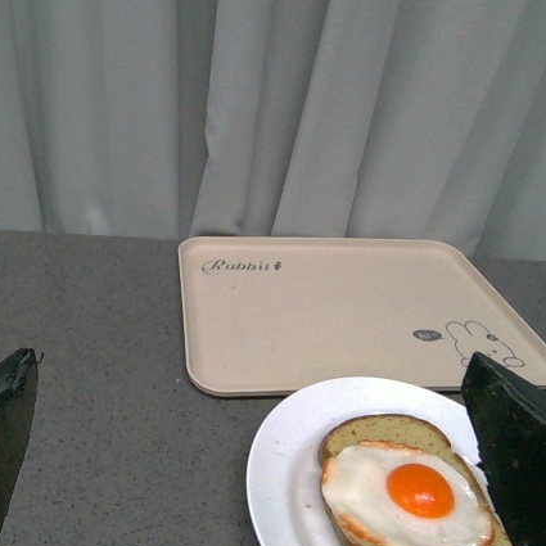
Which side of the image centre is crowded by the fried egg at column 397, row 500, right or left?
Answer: right
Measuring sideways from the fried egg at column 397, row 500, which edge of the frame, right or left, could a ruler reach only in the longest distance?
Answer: left
